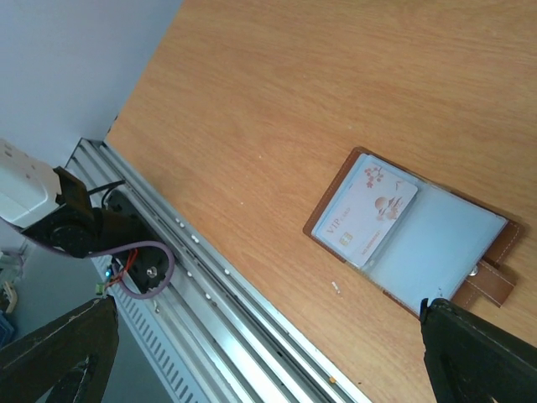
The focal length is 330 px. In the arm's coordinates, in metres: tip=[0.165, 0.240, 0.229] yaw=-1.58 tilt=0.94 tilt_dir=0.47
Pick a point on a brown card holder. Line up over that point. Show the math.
Brown card holder: at (495, 243)
Where the gripper would land: (413, 318)
Gap right in the picture ≈ 0.067 m
Gap up in the picture ≈ 0.052 m
Picture right, in the arm's axes = (cos(yaw), sin(yaw)) = (cos(-1.58), sin(-1.58)) = (-0.009, -1.000)
Picture up, in the arm's axes = (-sin(yaw), cos(yaw)) = (1.000, -0.009)
Move = gap right · picture right + gap up · picture up = 0.067 · (-0.009, -1.000) + 0.052 · (1.000, -0.009) = (0.051, -0.067) m
New position = tip + move = (0.165, 0.240) + (0.051, -0.067) = (0.216, 0.173) m
Length of the move = √(0.051² + (-0.067)²) = 0.084 m
Lined up to begin with (within 0.02 m)? 0.084 ≥ 0.02, so no
